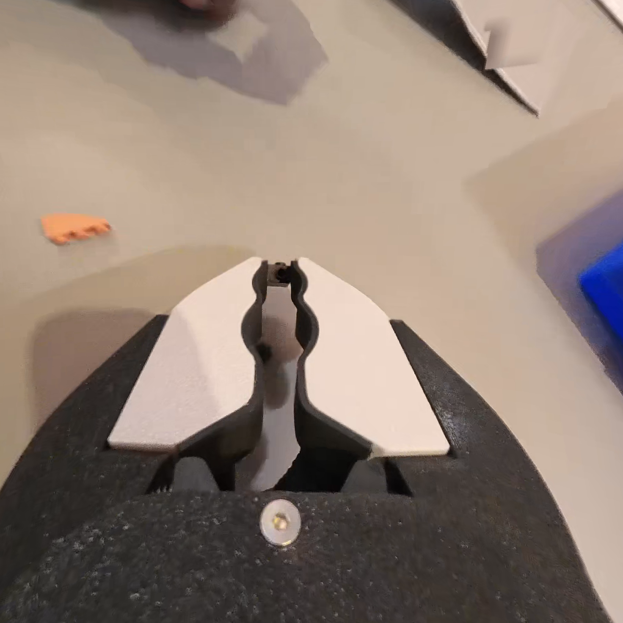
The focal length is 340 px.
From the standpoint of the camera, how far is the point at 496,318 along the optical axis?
0.200 metres

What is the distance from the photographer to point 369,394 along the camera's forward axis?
78mm

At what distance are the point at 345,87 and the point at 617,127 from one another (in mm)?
219

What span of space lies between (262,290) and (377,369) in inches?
2.22

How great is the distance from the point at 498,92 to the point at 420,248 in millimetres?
145

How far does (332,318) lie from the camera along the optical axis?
0.097 m

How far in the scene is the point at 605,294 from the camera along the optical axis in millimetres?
210

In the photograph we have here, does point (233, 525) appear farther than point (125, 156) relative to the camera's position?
No

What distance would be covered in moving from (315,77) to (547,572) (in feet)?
0.755

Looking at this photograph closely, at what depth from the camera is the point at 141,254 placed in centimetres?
14.7

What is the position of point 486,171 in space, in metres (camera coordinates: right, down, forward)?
(0.110, -0.091, 0.221)

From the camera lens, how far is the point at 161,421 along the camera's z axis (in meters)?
0.067

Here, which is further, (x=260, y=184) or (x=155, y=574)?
(x=260, y=184)

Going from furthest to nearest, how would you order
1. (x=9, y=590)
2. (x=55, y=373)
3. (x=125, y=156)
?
(x=125, y=156)
(x=55, y=373)
(x=9, y=590)

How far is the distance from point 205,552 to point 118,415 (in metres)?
0.033

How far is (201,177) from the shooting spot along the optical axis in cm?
16.2

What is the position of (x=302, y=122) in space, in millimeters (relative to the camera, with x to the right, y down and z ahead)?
(-6, -110, 187)

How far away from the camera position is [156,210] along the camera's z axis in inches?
6.00

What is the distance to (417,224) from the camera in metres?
0.197

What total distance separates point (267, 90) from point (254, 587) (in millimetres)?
214

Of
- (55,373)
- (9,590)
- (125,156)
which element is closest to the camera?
(9,590)

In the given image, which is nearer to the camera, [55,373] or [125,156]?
[55,373]

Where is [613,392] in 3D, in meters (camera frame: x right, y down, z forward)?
(0.167, 0.043, 0.214)
